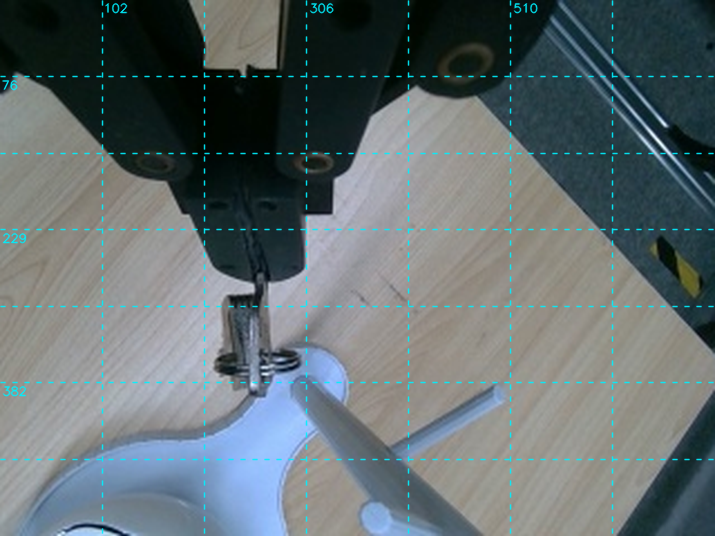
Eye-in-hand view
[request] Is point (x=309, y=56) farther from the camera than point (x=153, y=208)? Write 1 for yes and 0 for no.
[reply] 0
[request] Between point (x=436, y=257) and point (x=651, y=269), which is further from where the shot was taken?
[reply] I'd go with point (x=651, y=269).
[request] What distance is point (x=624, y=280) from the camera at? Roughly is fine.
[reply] Depth: 41 cm.
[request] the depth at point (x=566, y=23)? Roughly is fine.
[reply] Around 116 cm.
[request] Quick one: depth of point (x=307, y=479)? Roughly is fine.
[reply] 33 cm, roughly.
